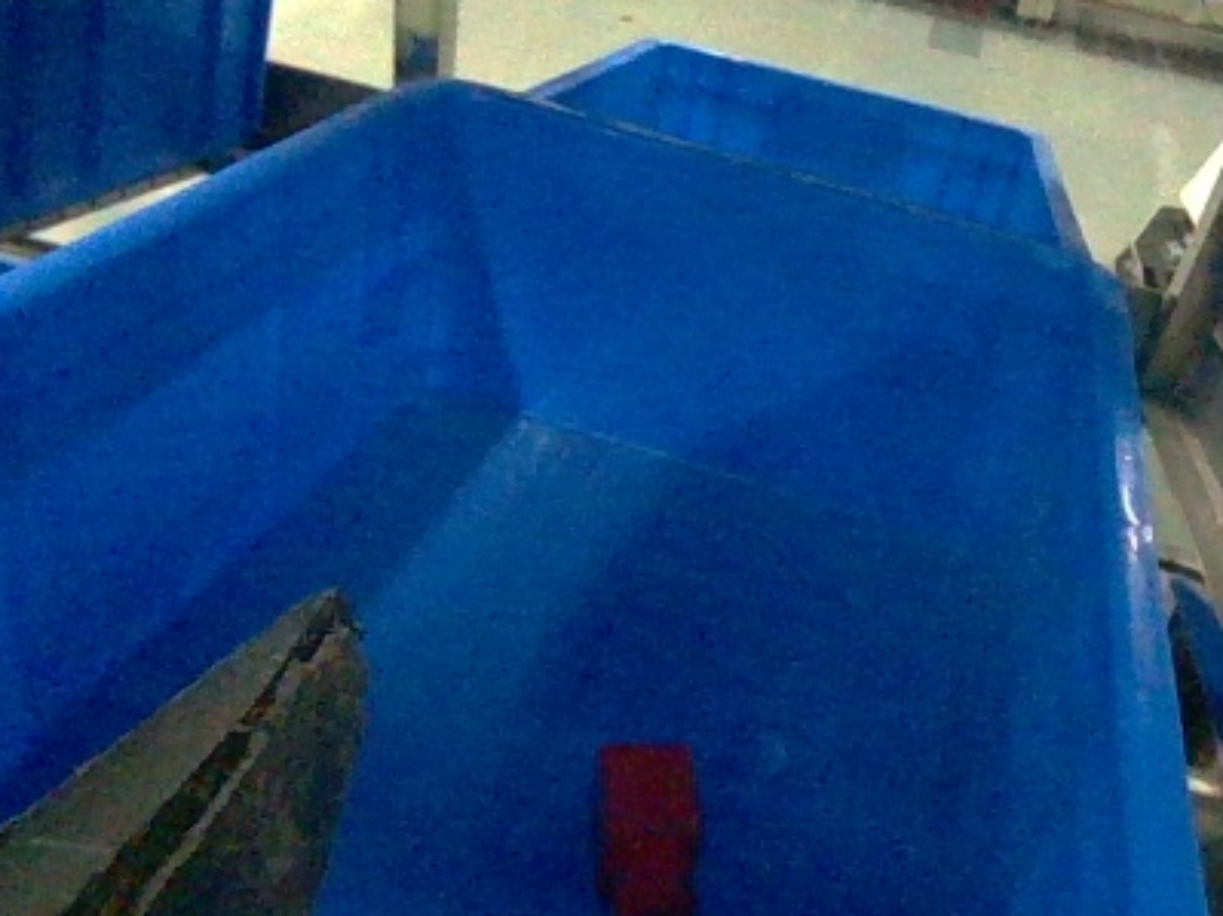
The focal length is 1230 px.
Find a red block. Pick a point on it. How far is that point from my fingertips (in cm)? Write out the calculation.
Where the fingertips would meet: at (869, 643), depth ≈ 10.1 cm
Red block: at (651, 804), depth ≈ 39.5 cm
Forward = object depth - fingertip depth = 39.5 - 10.1 = 29.4 cm
Right of the fingertips ≈ -4.4 cm
Down from the fingertips ≈ 11.9 cm
Total distance = √(forward² + right² + down²) = √(29.4² + (-4.4)² + 11.9²) = 32.0 cm
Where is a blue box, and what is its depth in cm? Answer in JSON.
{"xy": [663, 442], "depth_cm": 62.6}
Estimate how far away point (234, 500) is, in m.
0.484
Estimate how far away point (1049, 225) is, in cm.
76.5
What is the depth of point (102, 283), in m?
0.365
